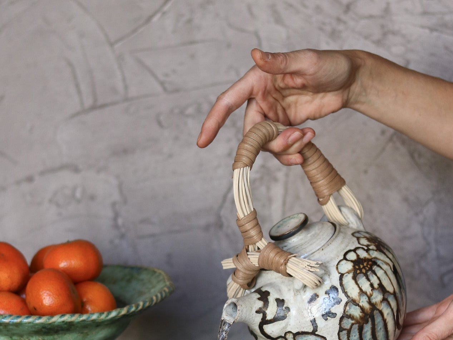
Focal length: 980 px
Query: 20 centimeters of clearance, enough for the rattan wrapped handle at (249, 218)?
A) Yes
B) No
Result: A
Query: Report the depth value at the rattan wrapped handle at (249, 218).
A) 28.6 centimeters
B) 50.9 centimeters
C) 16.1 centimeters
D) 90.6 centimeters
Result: D
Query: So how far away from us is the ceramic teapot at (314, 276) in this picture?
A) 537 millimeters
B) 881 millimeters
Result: B
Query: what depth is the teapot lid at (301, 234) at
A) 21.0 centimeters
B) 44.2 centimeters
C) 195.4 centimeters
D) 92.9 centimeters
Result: D
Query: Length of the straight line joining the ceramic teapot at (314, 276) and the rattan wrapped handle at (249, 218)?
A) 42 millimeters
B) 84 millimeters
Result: B
